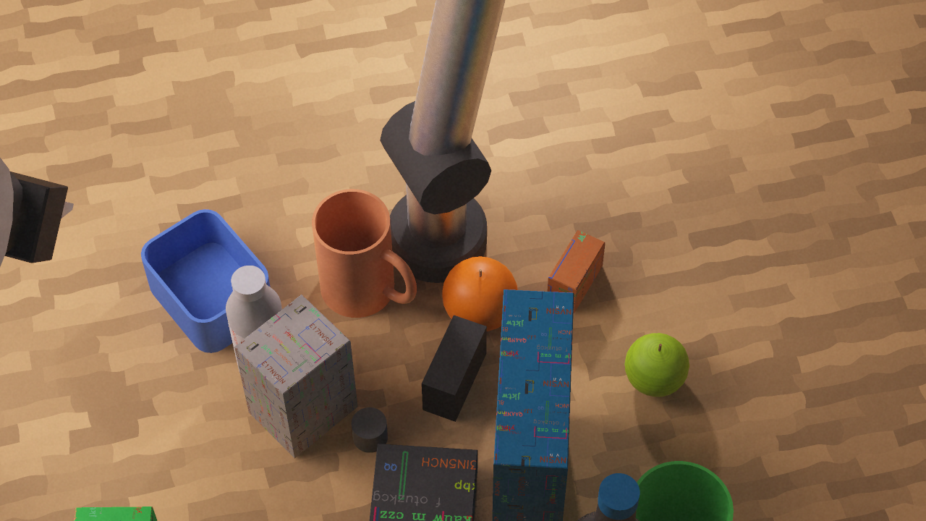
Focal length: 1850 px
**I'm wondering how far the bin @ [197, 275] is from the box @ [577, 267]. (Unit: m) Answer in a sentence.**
It's about 0.37 meters.

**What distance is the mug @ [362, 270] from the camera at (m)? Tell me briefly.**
1.72 meters.

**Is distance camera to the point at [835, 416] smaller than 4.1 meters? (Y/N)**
Y

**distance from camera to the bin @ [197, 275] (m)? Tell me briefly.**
Depth: 1.81 meters.

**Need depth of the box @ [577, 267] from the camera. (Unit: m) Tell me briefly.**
Close to 1.77 meters.

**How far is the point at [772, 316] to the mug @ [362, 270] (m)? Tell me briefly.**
0.40 meters or so.

